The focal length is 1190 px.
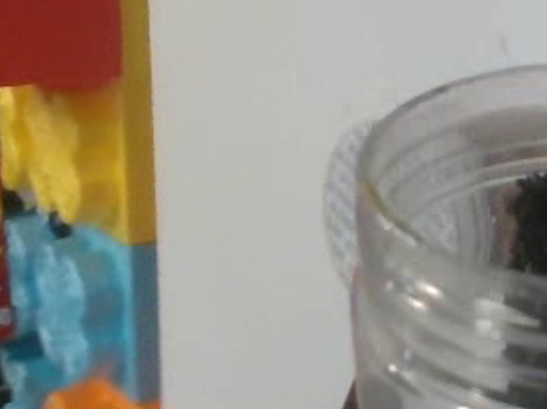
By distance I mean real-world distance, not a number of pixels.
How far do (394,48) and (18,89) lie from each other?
61.1cm

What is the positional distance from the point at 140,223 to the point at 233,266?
34.6 centimetres

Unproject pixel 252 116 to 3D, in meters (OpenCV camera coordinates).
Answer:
(-0.011, -0.047, 0.636)

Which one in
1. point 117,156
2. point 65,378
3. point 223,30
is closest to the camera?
point 223,30

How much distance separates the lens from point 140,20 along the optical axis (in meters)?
0.967

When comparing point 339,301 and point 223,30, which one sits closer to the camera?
point 339,301

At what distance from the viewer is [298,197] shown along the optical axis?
24.03 inches

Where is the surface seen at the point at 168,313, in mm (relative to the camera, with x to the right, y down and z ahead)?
(-66, 69, 753)

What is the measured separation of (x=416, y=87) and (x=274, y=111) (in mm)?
117

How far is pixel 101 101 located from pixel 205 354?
1.126ft

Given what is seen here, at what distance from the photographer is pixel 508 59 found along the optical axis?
18.39 inches

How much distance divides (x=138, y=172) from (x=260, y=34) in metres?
0.400

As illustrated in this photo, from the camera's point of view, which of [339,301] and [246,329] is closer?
[339,301]

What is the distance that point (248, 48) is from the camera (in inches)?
24.83

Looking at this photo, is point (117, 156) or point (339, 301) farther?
point (117, 156)

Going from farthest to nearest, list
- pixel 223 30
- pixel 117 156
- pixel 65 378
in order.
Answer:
pixel 65 378
pixel 117 156
pixel 223 30

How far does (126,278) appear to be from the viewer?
1.018 meters

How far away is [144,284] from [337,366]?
17.48 inches

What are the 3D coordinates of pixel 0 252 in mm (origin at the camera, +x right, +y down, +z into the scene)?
(-256, 46, 1141)

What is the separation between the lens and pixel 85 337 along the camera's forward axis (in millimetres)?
1017

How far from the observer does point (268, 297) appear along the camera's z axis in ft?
2.124

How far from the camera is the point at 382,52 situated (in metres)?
0.535

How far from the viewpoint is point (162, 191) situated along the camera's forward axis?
73.9 centimetres
